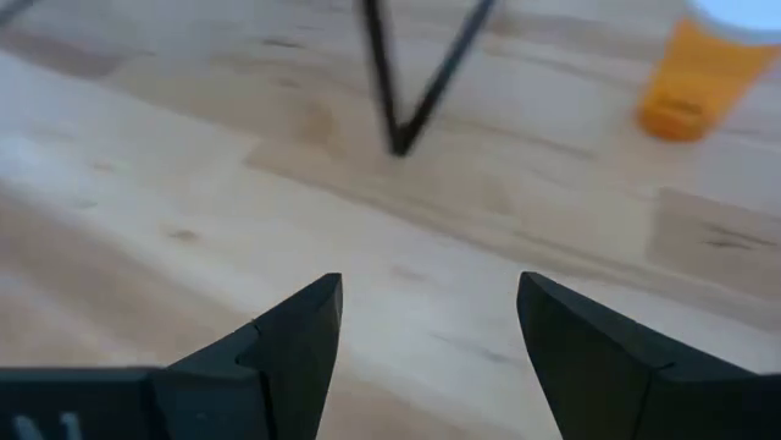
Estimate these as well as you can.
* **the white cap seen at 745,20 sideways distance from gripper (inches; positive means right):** +5.2
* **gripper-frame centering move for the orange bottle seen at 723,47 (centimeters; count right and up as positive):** (+12.7, +6.7)
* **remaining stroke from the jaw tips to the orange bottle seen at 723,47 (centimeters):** 8.5
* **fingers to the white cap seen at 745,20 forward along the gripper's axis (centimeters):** 8.4
